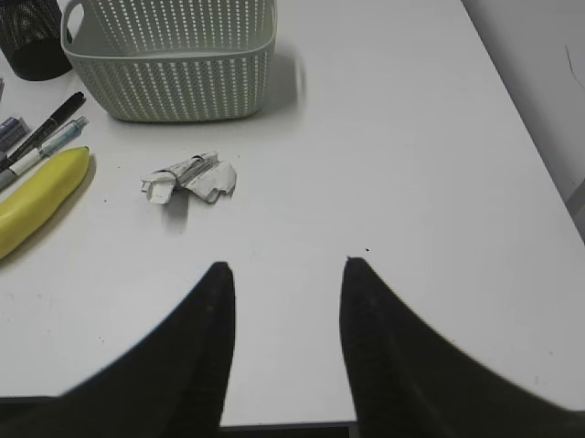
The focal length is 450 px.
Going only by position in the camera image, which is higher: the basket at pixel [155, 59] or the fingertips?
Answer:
The basket at pixel [155, 59] is higher in the camera image.
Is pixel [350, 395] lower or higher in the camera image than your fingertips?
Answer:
In the camera image, pixel [350, 395] appears lower than the fingertips.
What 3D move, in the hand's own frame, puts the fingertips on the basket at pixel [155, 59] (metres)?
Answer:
I'd say 0.116 m left, 0.022 m up and 0.334 m forward.
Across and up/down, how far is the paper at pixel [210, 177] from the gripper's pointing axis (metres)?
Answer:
Aligning the claw with the paper at pixel [210, 177] in the end effector's frame takes 0.072 m left and 0.085 m down.
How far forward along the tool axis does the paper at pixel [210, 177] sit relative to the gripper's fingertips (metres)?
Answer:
The paper at pixel [210, 177] is 0.312 m ahead.
